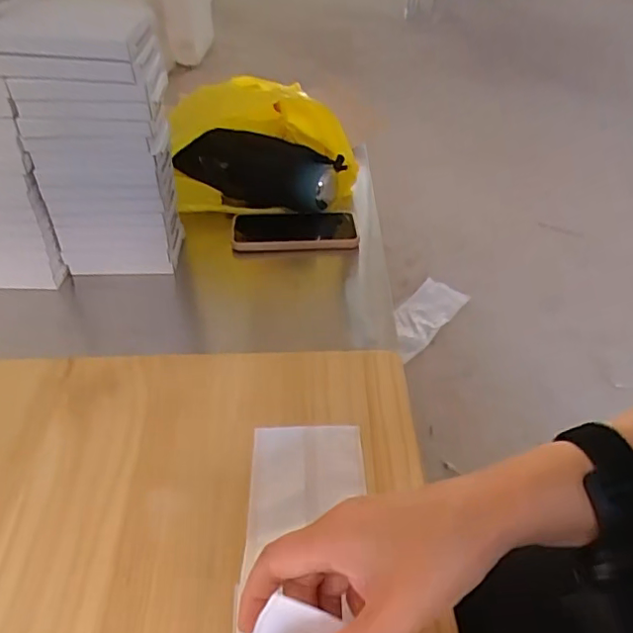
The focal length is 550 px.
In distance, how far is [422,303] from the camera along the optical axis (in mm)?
1400

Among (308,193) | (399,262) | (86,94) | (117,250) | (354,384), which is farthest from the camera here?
(399,262)

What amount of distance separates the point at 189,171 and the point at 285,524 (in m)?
0.608

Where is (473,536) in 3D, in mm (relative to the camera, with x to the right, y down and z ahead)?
(68, 95, 236)

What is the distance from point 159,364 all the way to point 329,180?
39.2 cm

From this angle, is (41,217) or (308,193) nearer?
(41,217)

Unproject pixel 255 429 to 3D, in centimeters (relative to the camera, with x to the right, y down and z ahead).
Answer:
(-4.7, 8.7, 42.1)

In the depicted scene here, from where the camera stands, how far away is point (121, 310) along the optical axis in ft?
2.409

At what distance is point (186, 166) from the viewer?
32.21 inches

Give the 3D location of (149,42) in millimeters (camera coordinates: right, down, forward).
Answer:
(-161, -266, 539)

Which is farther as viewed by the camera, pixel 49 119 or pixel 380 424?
pixel 49 119

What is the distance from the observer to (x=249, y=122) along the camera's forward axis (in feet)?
2.830

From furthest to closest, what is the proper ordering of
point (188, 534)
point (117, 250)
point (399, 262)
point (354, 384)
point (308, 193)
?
point (399, 262) → point (308, 193) → point (117, 250) → point (354, 384) → point (188, 534)

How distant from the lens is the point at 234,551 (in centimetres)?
35.5

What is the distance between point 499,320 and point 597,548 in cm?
125.0

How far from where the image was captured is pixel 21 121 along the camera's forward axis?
54.3 cm

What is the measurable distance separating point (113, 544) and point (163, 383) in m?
0.141

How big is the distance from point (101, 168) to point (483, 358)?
100.4cm

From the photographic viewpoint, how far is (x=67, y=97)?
531 mm

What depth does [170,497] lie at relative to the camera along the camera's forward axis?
383mm

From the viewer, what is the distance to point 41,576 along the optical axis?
346 mm

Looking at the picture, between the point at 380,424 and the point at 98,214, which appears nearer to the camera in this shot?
the point at 380,424

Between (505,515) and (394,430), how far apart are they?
0.188 meters
